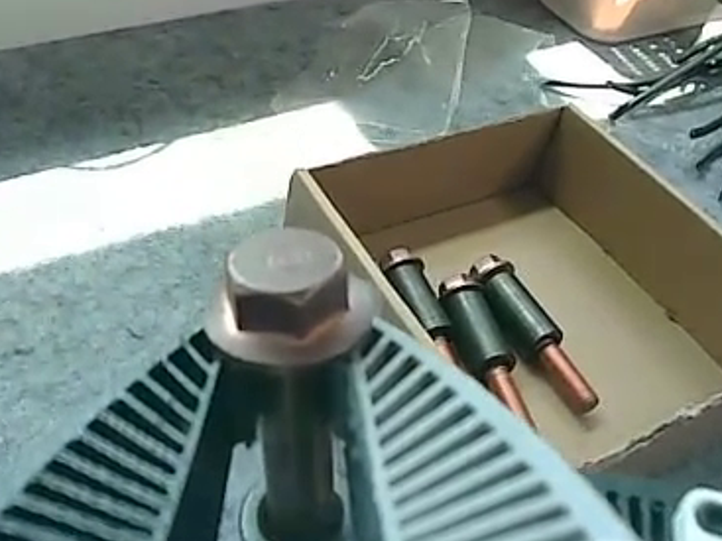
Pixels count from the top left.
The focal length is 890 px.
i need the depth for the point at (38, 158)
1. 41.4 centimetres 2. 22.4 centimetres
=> 1.
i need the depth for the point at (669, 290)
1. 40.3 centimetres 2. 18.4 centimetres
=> 1.
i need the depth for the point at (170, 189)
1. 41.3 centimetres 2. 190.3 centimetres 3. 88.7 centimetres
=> 1.
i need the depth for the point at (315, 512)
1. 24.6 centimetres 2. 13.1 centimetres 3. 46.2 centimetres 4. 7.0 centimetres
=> 2.
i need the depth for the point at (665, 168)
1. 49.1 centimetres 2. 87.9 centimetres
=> 1.
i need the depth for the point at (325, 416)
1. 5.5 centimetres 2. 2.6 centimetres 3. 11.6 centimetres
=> 3.
